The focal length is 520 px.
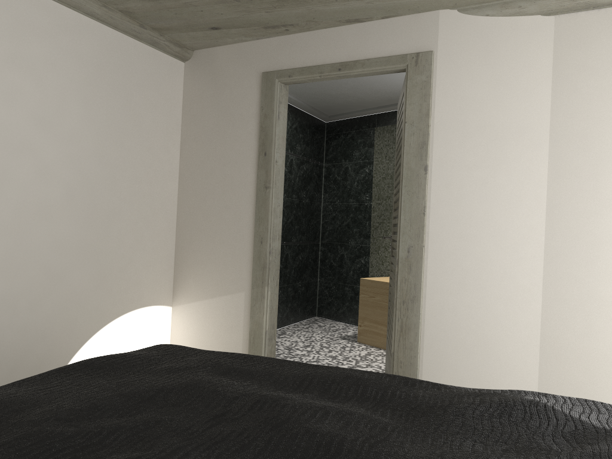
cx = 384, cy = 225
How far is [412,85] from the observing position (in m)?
3.58

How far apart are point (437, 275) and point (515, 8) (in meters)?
1.78

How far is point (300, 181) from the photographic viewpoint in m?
6.87

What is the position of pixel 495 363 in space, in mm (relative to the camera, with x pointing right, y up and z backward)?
(713, -881, -3346)

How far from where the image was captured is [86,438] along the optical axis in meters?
1.18

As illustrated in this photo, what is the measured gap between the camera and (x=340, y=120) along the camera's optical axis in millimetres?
7302

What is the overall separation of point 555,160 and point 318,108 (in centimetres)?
418

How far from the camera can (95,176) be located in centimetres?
381

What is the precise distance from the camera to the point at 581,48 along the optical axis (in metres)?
3.20

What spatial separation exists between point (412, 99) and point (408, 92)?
6 cm

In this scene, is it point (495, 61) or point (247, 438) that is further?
point (495, 61)

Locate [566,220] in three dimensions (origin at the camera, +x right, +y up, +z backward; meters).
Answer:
(1.12, 0.03, -3.21)

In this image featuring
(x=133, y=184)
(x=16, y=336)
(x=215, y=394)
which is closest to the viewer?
(x=215, y=394)

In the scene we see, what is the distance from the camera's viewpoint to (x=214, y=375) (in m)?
1.74

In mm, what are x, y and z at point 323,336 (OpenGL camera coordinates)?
(-723, -1309, -6149)

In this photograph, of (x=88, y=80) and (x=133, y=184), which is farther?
(x=133, y=184)

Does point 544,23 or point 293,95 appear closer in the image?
point 544,23

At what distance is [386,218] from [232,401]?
5.19m

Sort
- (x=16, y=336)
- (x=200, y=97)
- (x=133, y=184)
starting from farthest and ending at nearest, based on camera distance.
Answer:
1. (x=200, y=97)
2. (x=133, y=184)
3. (x=16, y=336)

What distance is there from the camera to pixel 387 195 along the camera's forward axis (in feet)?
21.6

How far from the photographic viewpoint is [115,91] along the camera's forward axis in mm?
3945

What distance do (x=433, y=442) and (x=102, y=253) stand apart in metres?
3.46

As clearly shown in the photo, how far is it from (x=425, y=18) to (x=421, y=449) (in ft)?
10.0
